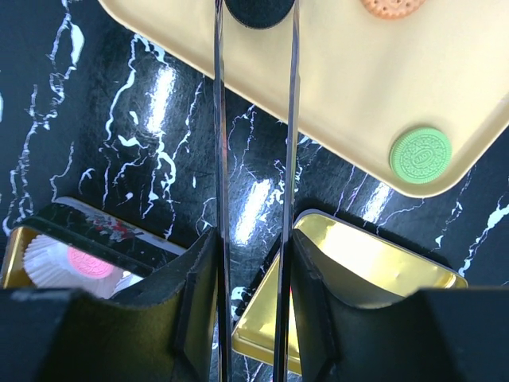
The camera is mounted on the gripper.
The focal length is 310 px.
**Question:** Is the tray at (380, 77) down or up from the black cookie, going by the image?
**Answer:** Down.

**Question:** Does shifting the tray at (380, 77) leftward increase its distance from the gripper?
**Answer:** No.

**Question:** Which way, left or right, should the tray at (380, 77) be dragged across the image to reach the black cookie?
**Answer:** Left.

